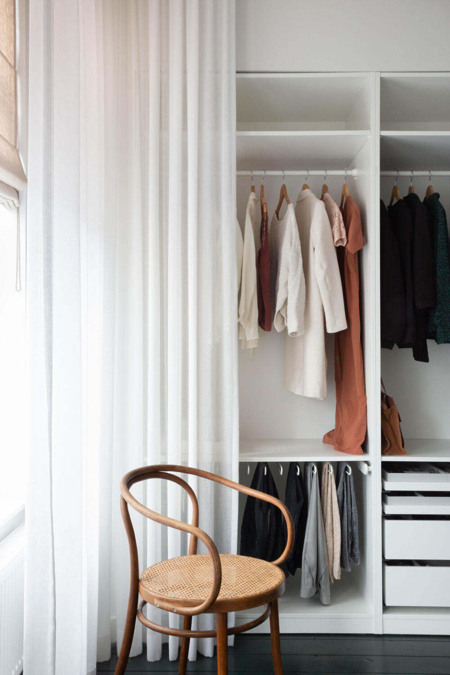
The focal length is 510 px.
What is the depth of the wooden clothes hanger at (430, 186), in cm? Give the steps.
Edges: (429, 169), (425, 199)
Physical span ≈ 15.0 cm
Span in the image = sqrt((429 - 425)^2 + (199 - 169)^2) = 30 px
Depth = focal length * physical span / span in the image = 510 * 15.0 / 30 = 255.0 cm
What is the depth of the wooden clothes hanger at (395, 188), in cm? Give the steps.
Edges: (398, 171), (392, 205)
Physical span ≈ 17.5 cm
Span in the image = sqrt((398 - 392)^2 + (205 - 171)^2) = 35 px
Depth = focal length * physical span / span in the image = 510 * 17.5 / 35 = 255.0 cm
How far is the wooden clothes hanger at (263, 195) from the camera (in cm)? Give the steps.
Edges: (263, 171), (263, 213)
Physical span ≈ 20.4 cm
Span in the image = 213 - 171 = 42 px
Depth = focal length * physical span / span in the image = 510 * 20.4 / 42 = 247.7 cm
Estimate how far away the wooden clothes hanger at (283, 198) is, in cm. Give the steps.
Edges: (285, 184), (277, 219)
Physical span ≈ 17.5 cm
Span in the image = sqrt((285 - 277)^2 + (219 - 184)^2) = 36 px
Depth = focal length * physical span / span in the image = 510 * 17.5 / 36 = 247.9 cm
